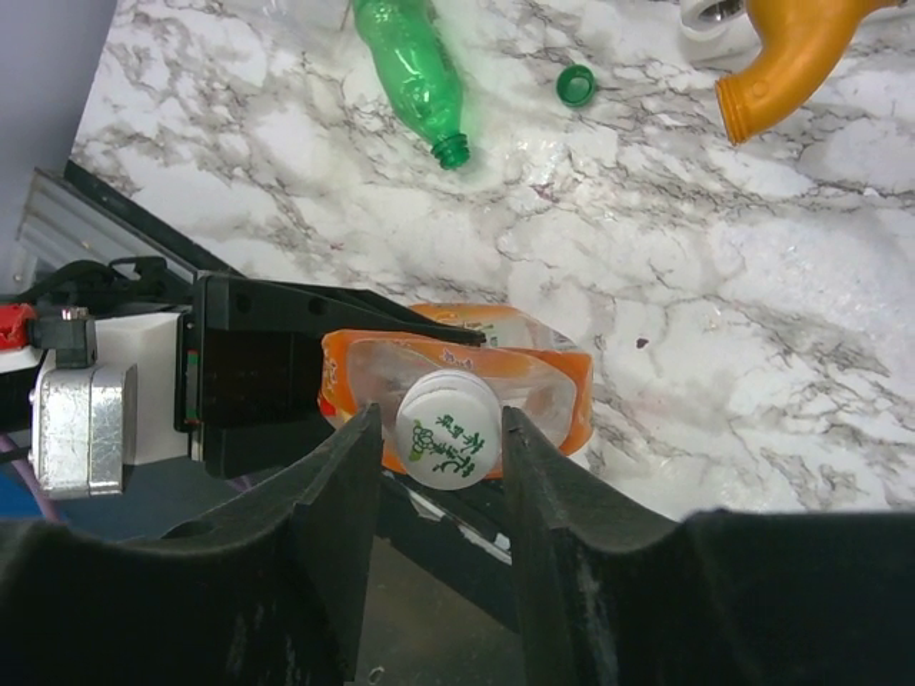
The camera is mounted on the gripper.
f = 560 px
Which would a lidar pulse from the camera bounce back from later: the slim green bottle @ (418, 75) or the white cap @ (449, 415)?
1: the white cap
2: the slim green bottle
2
If they were matching objects, which would take up more pixels in this wrist-camera shot, the slim green bottle @ (418, 75) or the white cap @ (449, 415)?
1: the slim green bottle
2: the white cap
2
